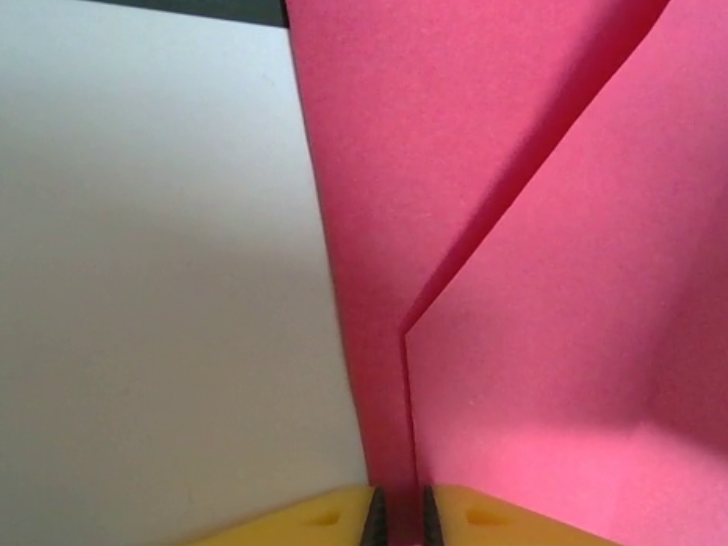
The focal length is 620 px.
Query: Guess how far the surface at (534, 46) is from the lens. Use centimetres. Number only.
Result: 9.2
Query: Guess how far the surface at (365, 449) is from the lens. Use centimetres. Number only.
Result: 9.0
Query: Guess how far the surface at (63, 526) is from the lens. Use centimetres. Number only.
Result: 6.8
